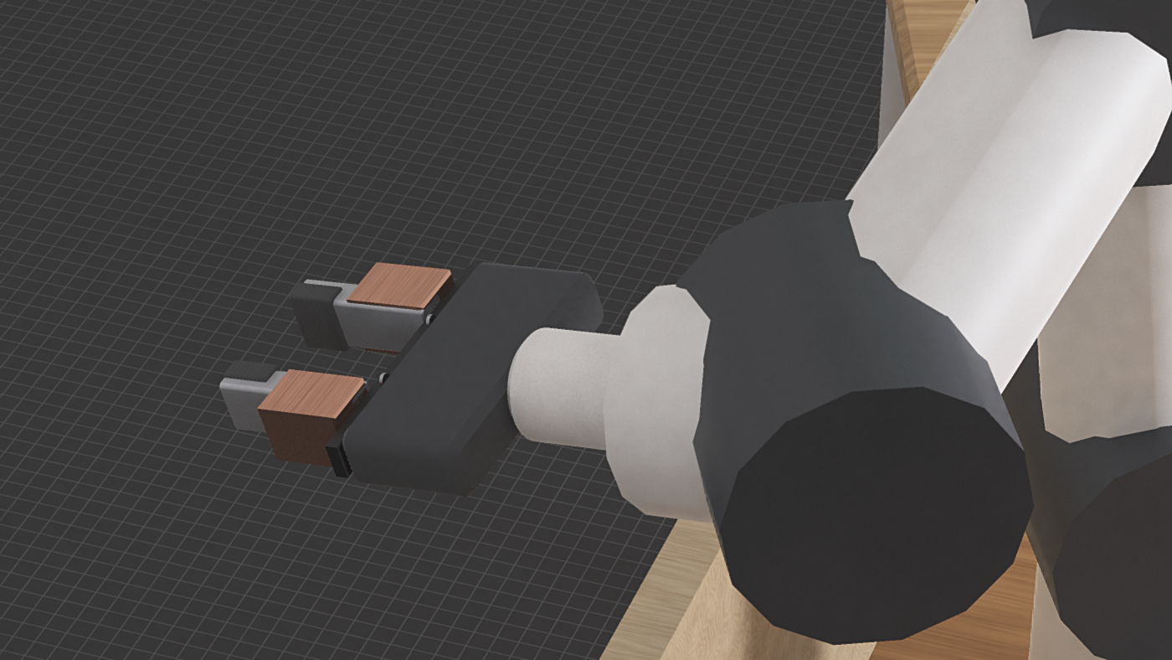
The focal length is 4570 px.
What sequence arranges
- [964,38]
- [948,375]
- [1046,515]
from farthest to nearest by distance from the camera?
1. [1046,515]
2. [964,38]
3. [948,375]

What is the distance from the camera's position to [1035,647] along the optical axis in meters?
1.797

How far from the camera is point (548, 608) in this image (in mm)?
3152

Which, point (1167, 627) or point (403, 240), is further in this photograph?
point (403, 240)

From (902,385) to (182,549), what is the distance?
1782 mm

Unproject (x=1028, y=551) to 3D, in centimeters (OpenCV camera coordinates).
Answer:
(19.8, 9.9, 204.2)

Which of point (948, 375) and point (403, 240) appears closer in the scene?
point (948, 375)

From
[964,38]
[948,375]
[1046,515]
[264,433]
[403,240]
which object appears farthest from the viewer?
[403,240]

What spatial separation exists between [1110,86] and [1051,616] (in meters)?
0.283

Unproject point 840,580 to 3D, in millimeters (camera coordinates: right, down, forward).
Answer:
(84, 83, 1506)

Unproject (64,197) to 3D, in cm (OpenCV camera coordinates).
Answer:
(-40.8, -10.4, 358.1)

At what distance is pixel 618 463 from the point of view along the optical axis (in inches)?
60.92

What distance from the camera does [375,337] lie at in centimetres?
166.3

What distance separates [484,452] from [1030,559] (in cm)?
51.5

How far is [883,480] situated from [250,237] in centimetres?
208.5

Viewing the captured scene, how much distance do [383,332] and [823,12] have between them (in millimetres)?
2214

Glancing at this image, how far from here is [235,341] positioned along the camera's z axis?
341.8cm

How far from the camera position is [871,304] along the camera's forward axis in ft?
4.942

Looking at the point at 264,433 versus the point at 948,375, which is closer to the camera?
the point at 948,375

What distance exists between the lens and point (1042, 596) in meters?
1.780

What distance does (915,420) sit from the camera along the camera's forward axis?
1.474m

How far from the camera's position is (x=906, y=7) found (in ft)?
9.604

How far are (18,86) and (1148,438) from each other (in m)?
2.145
